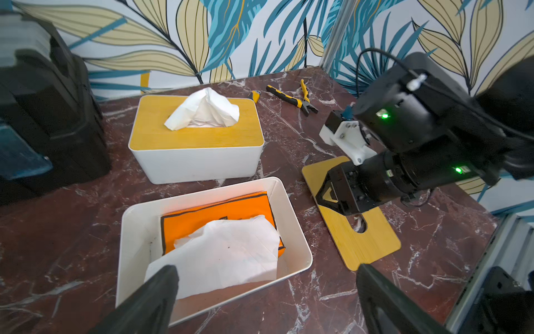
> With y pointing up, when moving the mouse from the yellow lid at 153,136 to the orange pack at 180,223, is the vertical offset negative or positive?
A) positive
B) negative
B
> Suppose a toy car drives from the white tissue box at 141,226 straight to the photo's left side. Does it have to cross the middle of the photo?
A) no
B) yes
A
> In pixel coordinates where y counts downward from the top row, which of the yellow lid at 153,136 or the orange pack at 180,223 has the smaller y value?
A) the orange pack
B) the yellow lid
B
